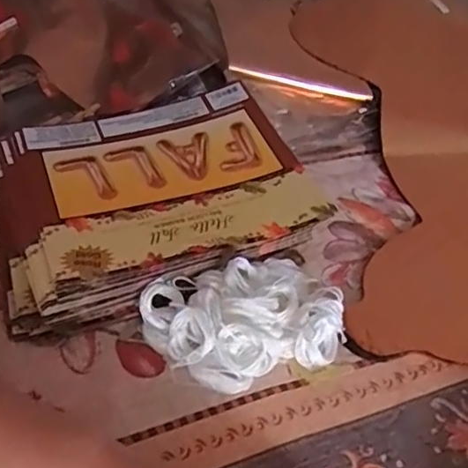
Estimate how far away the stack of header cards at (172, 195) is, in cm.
43.1
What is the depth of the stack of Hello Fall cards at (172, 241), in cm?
39.3
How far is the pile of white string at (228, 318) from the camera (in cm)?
36.0
